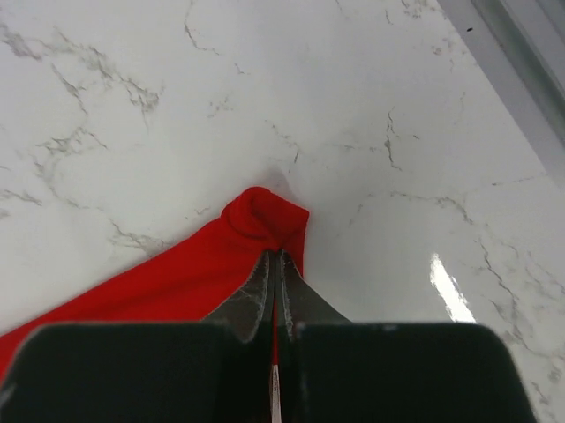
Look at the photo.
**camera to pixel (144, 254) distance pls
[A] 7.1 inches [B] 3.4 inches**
[A] 7.1 inches

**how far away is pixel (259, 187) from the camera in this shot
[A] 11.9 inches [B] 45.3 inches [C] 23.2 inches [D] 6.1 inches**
[D] 6.1 inches

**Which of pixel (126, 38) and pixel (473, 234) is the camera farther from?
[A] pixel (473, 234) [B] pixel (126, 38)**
[B] pixel (126, 38)

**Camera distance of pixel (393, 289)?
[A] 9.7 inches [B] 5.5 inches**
[B] 5.5 inches

